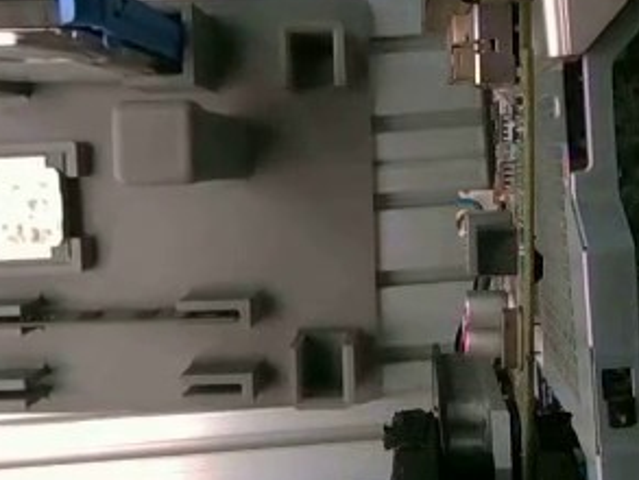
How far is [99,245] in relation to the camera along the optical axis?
45.5 cm

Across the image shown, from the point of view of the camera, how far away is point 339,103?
434 millimetres

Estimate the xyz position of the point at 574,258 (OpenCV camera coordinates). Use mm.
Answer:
(86, 6, 284)

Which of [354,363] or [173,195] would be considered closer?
[354,363]

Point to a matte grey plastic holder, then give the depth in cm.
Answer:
(134, 245), 45.3 cm

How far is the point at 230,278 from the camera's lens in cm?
45.0

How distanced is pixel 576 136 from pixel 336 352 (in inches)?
7.57

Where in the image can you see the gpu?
[498,123]

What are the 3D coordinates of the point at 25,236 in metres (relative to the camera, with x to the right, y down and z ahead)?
(-0.142, -0.002, 0.443)

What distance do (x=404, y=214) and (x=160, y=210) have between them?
124mm

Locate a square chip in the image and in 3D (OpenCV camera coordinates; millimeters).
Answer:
(25, 204), at (-142, -18, 441)

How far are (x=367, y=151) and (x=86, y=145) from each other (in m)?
0.14

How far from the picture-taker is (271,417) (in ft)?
1.51

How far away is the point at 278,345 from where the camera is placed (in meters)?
0.45

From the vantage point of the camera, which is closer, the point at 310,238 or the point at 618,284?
the point at 618,284

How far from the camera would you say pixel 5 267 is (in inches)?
17.68

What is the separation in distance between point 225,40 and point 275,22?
0.03m

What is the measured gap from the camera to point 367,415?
0.45 metres

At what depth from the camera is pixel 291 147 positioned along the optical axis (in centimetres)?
43.9

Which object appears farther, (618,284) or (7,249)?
(7,249)
